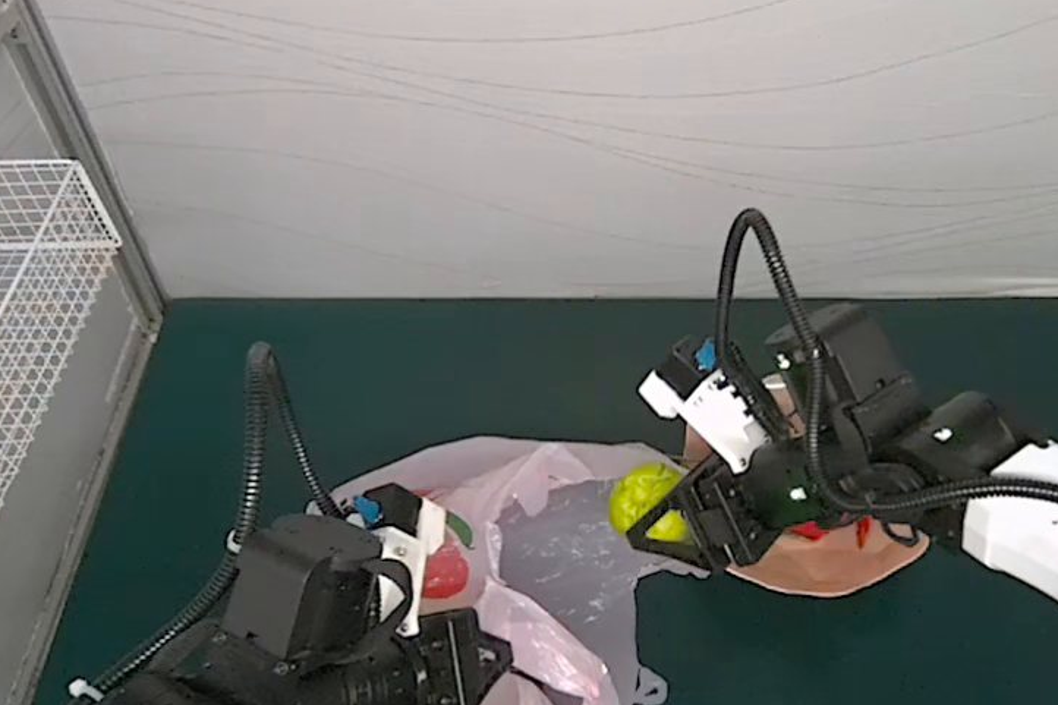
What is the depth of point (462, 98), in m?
1.072
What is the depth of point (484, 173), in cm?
113.4
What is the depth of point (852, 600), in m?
0.921
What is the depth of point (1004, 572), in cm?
58.2
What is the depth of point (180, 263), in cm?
123.1
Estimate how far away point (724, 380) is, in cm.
72.0
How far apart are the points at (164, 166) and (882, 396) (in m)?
0.839
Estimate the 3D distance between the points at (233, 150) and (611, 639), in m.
0.631
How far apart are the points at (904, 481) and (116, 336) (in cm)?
98.2
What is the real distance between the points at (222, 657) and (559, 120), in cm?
71.5
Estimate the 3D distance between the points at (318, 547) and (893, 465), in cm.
31.0
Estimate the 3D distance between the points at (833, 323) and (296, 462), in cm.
32.8
